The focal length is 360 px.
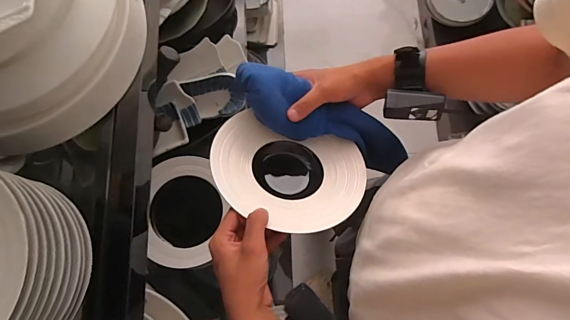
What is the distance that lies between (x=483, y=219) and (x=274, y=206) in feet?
0.750

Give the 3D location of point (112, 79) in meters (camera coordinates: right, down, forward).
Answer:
(-0.248, -0.115, 0.529)

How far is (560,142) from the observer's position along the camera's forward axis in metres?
0.214

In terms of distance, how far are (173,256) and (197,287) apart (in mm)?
306

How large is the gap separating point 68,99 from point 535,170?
1.572ft

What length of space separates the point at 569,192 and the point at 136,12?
53.3 cm

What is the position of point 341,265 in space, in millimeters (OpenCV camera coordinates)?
(89, 168, 566)

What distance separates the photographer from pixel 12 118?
428mm

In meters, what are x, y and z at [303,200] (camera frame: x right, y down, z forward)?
(0.023, 0.051, 0.445)

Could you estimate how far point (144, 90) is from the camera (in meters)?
0.792

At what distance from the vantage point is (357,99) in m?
0.484

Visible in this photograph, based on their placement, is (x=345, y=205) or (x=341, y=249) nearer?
(x=345, y=205)

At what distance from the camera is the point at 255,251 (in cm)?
37.4

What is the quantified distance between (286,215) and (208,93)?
1.446ft

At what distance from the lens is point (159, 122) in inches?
23.57

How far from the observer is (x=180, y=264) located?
0.675m

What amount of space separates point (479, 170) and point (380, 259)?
5.56 inches

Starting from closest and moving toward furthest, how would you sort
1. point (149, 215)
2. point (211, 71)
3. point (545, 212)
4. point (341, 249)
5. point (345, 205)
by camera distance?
1. point (545, 212)
2. point (345, 205)
3. point (341, 249)
4. point (149, 215)
5. point (211, 71)

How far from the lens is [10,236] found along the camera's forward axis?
1.019 feet

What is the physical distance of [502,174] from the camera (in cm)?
25.1

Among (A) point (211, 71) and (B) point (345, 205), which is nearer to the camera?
(B) point (345, 205)

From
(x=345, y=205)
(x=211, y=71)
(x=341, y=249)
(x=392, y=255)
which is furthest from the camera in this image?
(x=211, y=71)

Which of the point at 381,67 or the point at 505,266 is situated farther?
the point at 381,67
